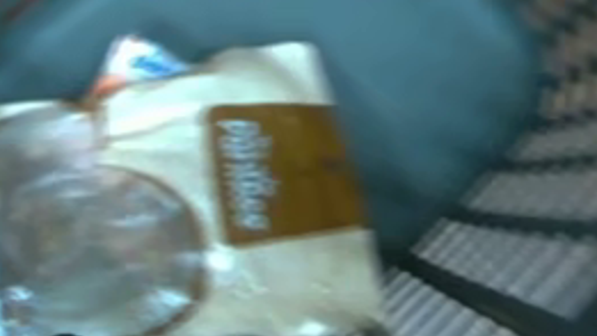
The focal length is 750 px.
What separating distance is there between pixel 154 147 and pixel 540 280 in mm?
194

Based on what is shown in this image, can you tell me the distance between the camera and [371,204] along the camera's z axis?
0.41 metres

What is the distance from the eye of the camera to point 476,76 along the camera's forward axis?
1.362ft

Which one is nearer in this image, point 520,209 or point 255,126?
point 520,209

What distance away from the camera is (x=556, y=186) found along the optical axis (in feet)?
0.95

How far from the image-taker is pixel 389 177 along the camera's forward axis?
16.19 inches

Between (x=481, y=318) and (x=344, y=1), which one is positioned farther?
(x=344, y=1)

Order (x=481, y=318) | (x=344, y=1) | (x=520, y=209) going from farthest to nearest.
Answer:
1. (x=344, y=1)
2. (x=520, y=209)
3. (x=481, y=318)

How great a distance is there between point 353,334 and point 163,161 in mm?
118

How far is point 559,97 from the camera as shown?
1.273 ft

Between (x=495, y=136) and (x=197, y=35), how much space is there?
0.17m

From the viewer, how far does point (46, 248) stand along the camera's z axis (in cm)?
35.7

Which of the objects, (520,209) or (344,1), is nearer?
(520,209)

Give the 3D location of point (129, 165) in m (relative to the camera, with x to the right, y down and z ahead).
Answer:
(-0.075, -0.002, 0.354)

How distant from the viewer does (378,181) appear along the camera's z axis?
1.349 feet

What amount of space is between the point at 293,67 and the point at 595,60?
0.503 feet

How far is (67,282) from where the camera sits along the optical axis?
355 mm

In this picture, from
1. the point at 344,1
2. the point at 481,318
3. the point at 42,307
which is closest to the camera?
the point at 481,318

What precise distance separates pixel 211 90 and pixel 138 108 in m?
0.03

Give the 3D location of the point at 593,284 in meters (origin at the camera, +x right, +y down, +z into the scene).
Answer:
(0.080, 0.032, 0.195)

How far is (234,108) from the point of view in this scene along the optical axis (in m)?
0.36

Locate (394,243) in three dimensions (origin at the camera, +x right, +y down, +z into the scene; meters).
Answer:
(0.053, 0.041, 0.407)
